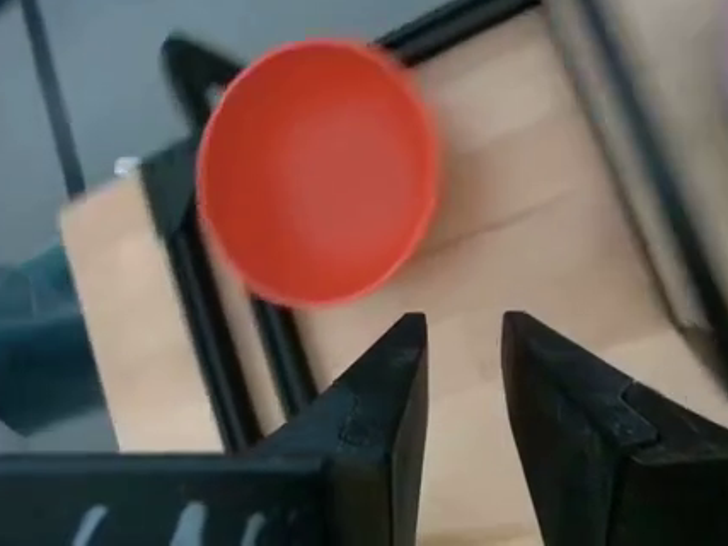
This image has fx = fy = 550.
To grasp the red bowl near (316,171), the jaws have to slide left.
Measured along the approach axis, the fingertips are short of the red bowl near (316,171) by 27.1 cm.
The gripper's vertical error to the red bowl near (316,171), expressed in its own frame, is 2.6 cm down.
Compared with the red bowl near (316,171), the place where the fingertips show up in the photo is lower.
